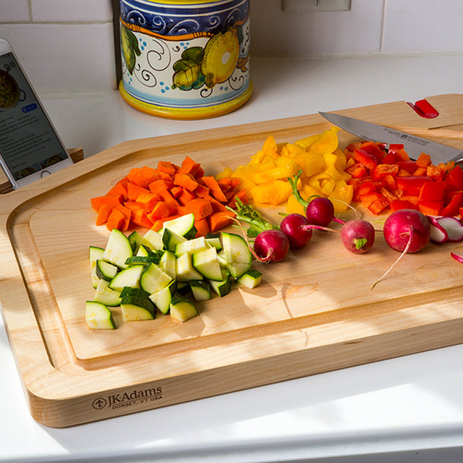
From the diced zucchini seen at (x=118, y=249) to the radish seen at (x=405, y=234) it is 19.7 centimeters.
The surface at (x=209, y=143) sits 77.8 centimeters from the camera.
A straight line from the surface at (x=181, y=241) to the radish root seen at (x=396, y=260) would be 15.0 centimeters long.
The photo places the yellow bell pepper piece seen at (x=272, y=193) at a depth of 71.4 centimeters.
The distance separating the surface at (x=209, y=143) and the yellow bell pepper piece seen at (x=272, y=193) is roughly 9.2 centimeters.
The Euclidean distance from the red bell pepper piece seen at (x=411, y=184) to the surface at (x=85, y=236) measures 24.5 centimeters.
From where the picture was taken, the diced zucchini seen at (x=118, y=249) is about 64.3 centimeters away.
